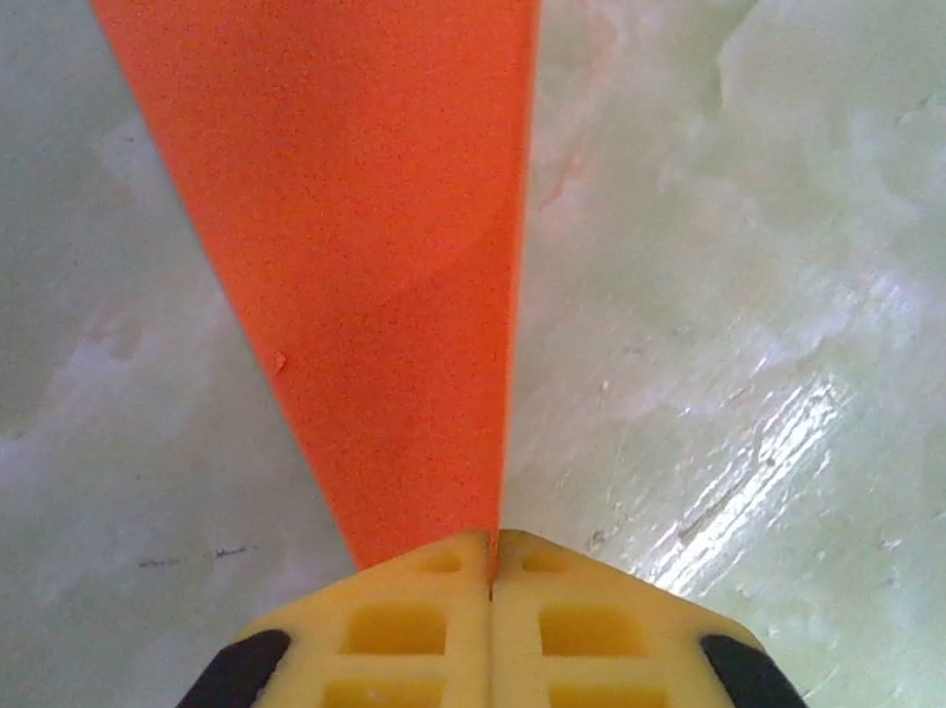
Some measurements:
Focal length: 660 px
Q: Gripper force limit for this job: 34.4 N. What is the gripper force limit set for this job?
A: 34.4 N
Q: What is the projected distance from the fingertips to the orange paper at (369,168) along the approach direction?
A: around 4.4 cm
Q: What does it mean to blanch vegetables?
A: Boil them briefly, then cool them in ice water.
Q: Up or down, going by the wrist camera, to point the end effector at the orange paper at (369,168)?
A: up
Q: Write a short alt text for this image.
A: Yellow gripper fingers meet at the edge of a flat orange piece on a shiny marbled surface.
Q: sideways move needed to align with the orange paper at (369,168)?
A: 2.2 cm to the left
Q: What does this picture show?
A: A yellow gripper with its two fingers closed together is at the bottom of the view, at the narrow end of a flat orange piece lying on a glossy, pale green marbled surface.
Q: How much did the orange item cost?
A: I can't tell its price from the photo.
